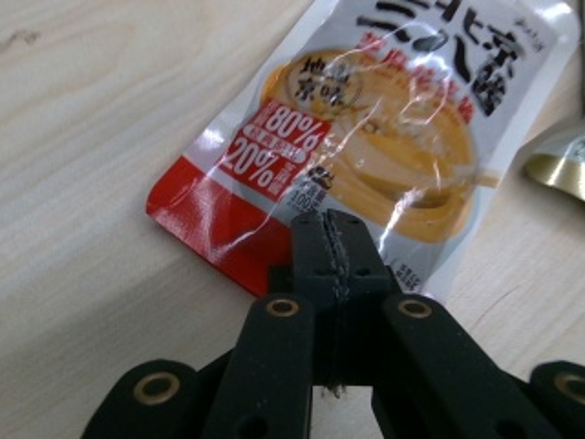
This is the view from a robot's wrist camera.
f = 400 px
Question: What's the as-the-crow-flies distance from point (202, 63) to point (97, 293), in inches? Return JSON.
Answer: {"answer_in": 3.2}

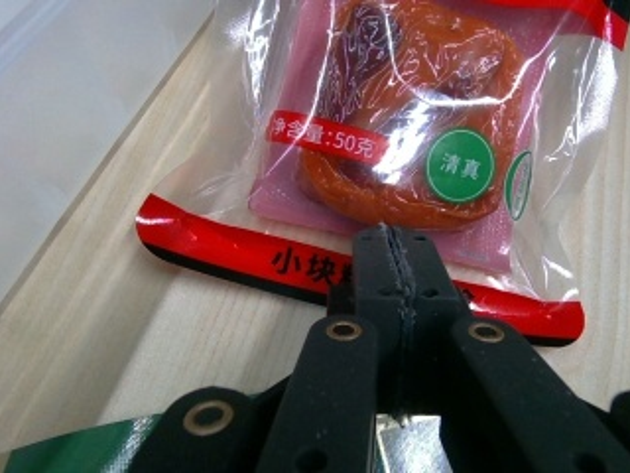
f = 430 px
Question: What's the as-the-crow-flies distance from point (308, 225) to point (540, 440), in inches? Return JSON.
Answer: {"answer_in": 3.0}

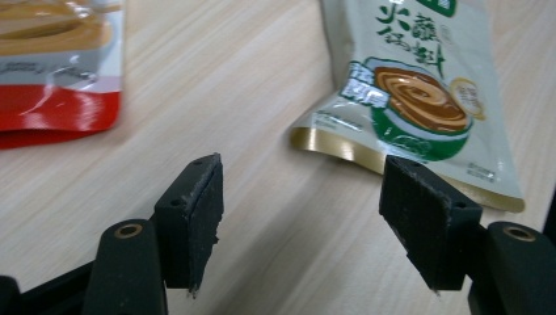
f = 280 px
Question: What's the as-the-crow-flies distance from point (218, 28) to point (290, 127), in inches? Return JSON.
Answer: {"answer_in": 3.0}

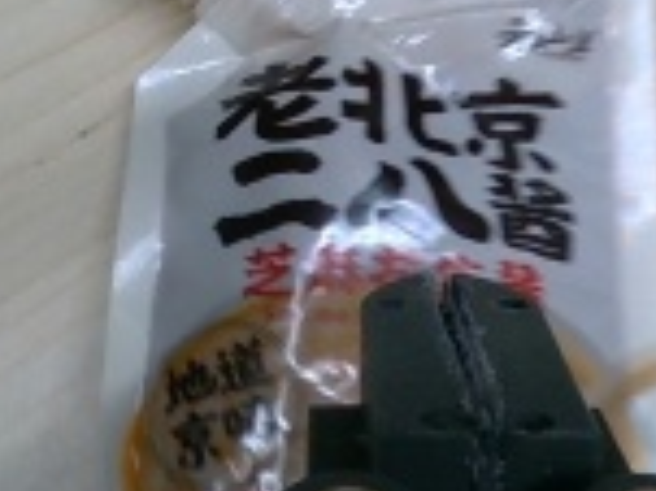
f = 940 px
Question: What's the as-the-crow-flies distance from point (241, 367) to point (132, 23), in inches? Return JSON.
Answer: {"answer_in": 3.3}

